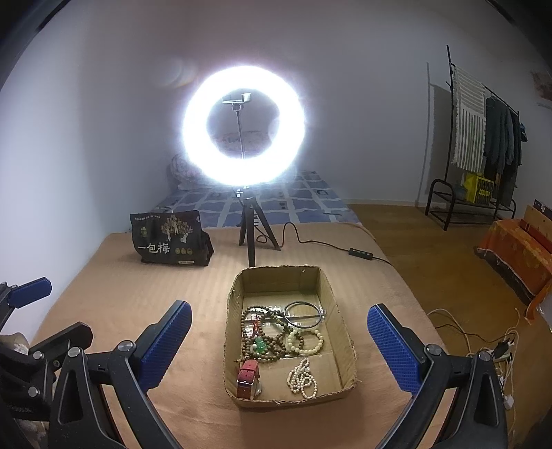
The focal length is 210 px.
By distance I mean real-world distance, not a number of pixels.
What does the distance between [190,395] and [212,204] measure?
0.867 meters

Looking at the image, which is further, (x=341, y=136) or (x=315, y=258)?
(x=341, y=136)

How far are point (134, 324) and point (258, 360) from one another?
27.6 centimetres

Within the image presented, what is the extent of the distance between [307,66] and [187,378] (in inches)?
75.78

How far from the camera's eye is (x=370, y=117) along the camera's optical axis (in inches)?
58.09

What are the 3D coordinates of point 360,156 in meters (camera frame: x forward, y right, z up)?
(1.656, 0.727, 0.733)

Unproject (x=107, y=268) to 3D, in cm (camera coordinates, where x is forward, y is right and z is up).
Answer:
(50.2, -53.3, -8.9)

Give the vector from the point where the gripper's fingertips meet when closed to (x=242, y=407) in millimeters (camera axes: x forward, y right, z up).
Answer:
(101, -51, -202)

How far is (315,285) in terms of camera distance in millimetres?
435

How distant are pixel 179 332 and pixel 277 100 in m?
0.432

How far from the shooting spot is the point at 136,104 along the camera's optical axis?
0.706m

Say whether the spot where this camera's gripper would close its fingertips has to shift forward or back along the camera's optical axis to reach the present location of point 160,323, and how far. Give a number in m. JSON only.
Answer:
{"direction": "back", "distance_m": 0.046}

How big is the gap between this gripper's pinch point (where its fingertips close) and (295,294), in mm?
312

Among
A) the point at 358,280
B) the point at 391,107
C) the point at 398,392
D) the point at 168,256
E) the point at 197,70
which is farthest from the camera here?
the point at 391,107

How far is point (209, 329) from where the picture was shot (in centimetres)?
35.8

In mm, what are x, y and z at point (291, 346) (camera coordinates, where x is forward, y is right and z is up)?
(312, 21, -172)

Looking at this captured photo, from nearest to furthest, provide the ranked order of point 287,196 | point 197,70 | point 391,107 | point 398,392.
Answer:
point 398,392 → point 287,196 → point 197,70 → point 391,107

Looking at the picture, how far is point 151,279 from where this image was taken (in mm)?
477

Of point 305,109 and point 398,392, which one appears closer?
point 398,392

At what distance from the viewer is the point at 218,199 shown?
41.28 inches

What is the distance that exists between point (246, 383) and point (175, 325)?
0.185m

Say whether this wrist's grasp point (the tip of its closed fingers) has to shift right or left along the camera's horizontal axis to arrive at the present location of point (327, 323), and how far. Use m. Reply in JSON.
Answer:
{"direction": "right", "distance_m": 0.088}

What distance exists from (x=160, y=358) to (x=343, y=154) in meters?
1.864

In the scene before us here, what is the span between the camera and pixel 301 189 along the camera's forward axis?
46.25 inches

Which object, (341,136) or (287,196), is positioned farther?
(341,136)

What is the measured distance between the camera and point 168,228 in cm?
50.2

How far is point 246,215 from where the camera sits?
1.686ft
